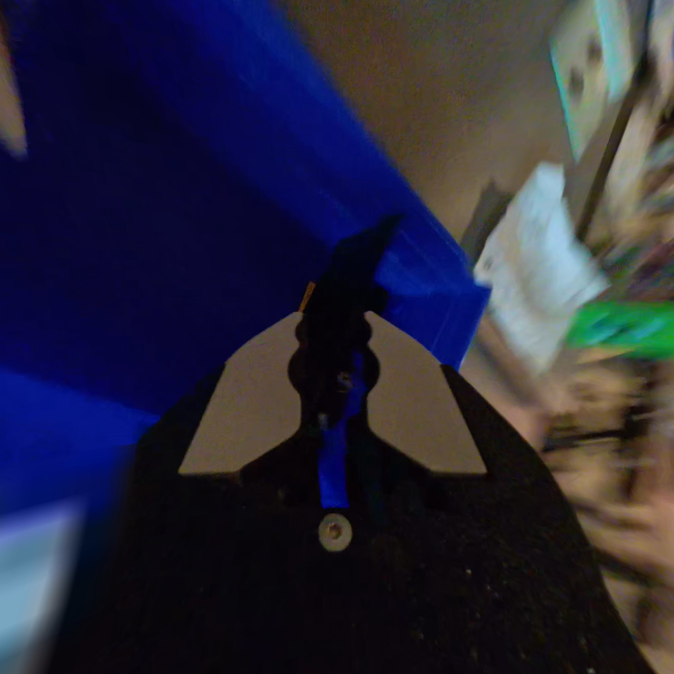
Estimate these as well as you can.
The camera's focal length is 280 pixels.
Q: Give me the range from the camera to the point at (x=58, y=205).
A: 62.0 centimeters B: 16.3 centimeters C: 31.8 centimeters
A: B
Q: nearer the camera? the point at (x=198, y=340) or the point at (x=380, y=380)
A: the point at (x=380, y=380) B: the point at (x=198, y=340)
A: A
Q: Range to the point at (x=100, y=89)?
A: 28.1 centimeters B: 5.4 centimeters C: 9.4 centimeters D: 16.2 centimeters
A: D
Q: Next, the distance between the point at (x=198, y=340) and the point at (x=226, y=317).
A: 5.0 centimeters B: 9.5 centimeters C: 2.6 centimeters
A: C
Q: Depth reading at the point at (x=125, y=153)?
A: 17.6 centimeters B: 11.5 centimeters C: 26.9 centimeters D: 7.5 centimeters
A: A
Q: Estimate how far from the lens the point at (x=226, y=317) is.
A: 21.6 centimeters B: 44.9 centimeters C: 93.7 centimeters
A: A
